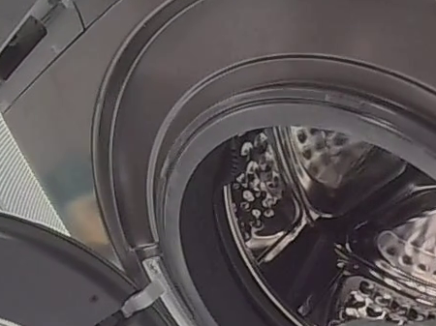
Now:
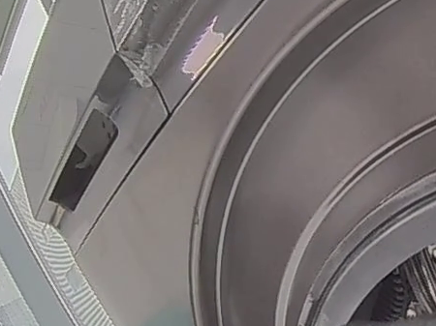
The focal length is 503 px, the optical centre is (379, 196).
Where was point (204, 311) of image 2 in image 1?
[101, 169]
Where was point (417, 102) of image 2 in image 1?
[237, 51]
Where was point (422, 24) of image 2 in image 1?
[241, 9]
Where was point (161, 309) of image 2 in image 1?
[64, 162]
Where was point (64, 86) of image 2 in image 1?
out of view
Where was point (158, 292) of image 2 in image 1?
[69, 148]
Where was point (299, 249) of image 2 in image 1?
[167, 128]
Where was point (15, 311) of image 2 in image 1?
out of view
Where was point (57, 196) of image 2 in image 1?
out of view
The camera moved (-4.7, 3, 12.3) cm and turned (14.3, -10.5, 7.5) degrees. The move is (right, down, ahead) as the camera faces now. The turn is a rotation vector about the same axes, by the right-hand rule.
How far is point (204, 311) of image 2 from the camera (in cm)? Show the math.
Match in image 1: (101, 169)
Lens distortion: too large to triangulate
Depth ≈ 28.1 cm
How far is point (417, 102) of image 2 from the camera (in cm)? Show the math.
Match in image 1: (237, 51)
Lens distortion: too large to triangulate
Depth ≈ 17.4 cm
